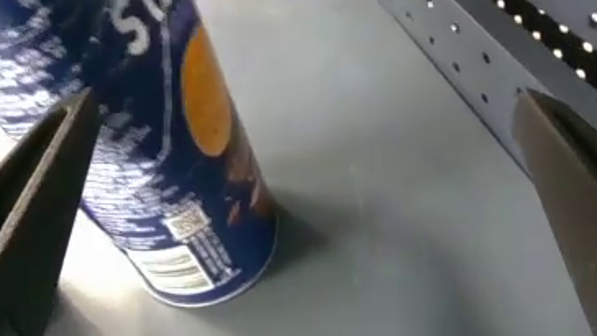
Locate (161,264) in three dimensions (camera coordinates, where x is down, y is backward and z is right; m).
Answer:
(0.035, -0.195, -0.050)

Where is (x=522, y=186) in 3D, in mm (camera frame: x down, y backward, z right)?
(7, -238, 96)

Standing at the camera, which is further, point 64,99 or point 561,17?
point 561,17

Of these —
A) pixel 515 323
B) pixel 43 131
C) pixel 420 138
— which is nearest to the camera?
pixel 43 131

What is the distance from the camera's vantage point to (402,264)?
0.225 metres

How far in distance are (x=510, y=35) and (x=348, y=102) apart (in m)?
0.091

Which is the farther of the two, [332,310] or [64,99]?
[332,310]

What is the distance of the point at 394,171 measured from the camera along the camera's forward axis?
0.255m

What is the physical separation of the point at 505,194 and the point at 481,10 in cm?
8.1

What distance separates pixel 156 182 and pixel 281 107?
0.470ft

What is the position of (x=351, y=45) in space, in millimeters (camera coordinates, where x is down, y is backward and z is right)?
(-74, -318, 31)

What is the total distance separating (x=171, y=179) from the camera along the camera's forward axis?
163 mm

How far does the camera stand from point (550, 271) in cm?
21.2

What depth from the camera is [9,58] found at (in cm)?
11.4

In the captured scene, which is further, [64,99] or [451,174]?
[451,174]

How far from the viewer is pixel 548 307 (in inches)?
8.05

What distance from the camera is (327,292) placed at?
0.222 meters

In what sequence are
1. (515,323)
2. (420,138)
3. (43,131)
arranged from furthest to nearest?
(420,138)
(515,323)
(43,131)

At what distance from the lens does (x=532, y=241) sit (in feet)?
0.725

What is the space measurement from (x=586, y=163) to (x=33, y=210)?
0.097 m

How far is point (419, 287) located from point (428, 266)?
0.010 m

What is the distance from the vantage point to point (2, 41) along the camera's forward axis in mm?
110

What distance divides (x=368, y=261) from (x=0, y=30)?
166 mm
